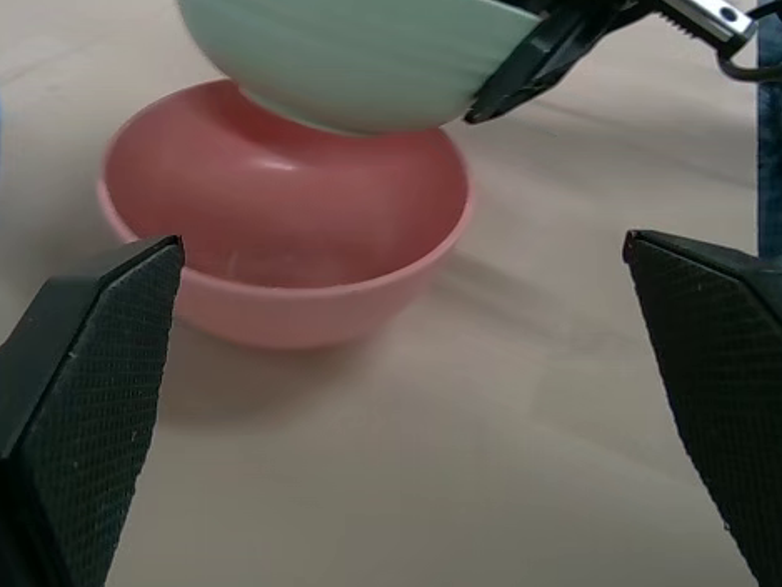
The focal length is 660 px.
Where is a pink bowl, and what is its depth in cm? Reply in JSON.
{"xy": [317, 232], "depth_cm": 28.1}
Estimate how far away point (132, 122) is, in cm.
25.3
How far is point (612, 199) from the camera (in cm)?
33.1
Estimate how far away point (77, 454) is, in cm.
6.5
